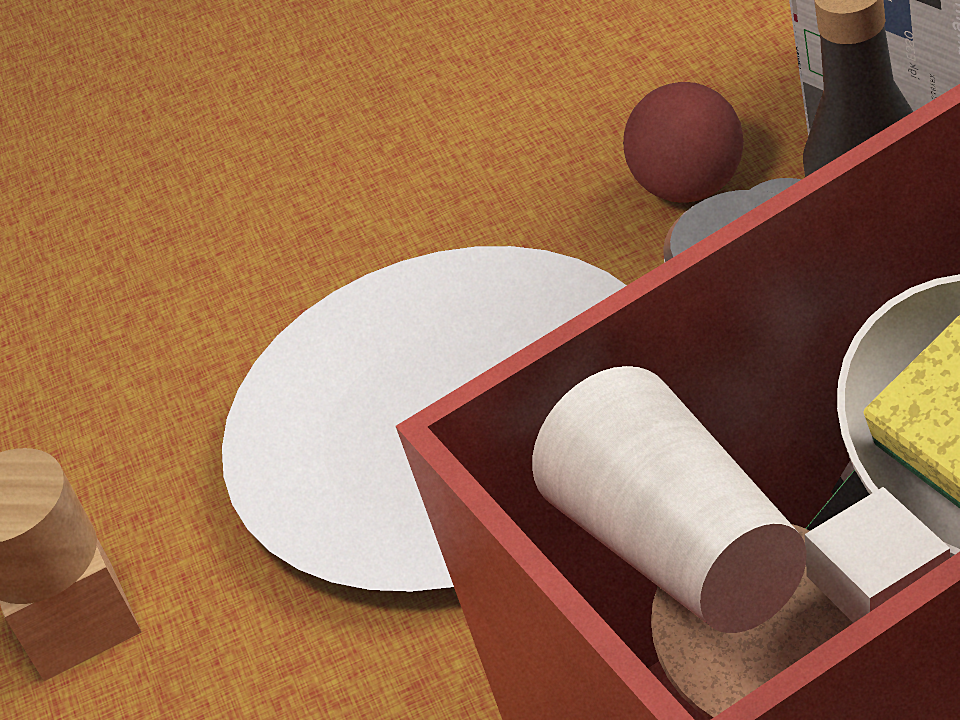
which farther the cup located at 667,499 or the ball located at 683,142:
The ball.
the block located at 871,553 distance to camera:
30.6 in.
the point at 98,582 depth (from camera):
40.6 in.
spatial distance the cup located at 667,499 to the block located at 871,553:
3.2 in.
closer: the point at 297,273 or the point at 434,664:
The point at 434,664.
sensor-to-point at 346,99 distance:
52.9 in.
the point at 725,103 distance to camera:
46.1 in.
